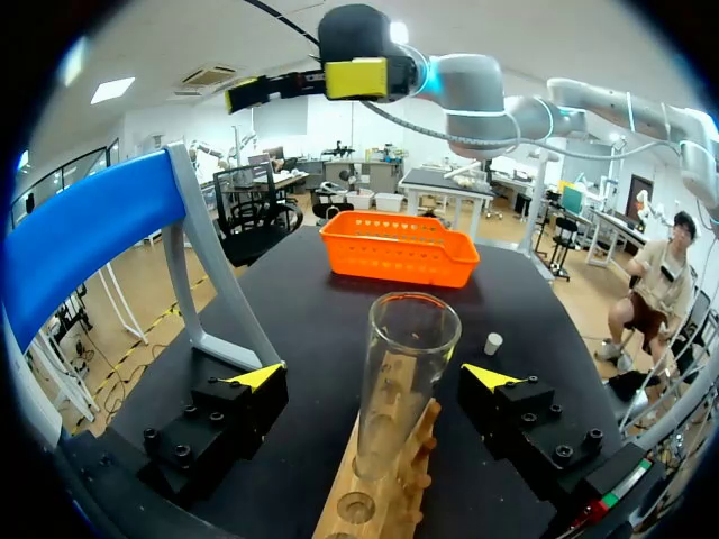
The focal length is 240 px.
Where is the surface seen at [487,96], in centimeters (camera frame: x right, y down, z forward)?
(15.9, -25.1, 22.2)

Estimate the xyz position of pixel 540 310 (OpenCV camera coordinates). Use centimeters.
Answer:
(33.3, 5.9, 37.6)

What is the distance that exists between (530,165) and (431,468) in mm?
5956

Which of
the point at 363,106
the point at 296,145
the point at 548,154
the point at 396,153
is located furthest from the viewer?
the point at 296,145

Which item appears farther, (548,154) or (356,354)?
(548,154)

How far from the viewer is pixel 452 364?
28.5 centimetres

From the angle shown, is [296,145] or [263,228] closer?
[263,228]

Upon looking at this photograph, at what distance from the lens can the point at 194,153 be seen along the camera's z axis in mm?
1724

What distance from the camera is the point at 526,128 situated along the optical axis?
0.895 feet

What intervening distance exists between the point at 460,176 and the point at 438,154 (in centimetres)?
332.1

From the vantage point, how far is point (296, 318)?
355 mm

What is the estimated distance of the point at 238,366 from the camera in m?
0.262

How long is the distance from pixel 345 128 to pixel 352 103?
613mm

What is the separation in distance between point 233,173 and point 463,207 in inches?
154.93

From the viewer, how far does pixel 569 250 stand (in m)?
2.745

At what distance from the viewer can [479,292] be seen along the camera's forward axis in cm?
42.4

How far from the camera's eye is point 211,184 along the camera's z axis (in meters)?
2.326

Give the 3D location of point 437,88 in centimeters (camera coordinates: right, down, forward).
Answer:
(9.9, -28.3, 25.5)

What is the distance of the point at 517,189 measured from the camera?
4317 millimetres

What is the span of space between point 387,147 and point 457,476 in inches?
160.74

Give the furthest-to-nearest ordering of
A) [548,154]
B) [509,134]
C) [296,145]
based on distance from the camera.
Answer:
[296,145] > [548,154] > [509,134]

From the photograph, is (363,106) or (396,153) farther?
(363,106)

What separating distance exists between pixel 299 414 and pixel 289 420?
0.53 inches
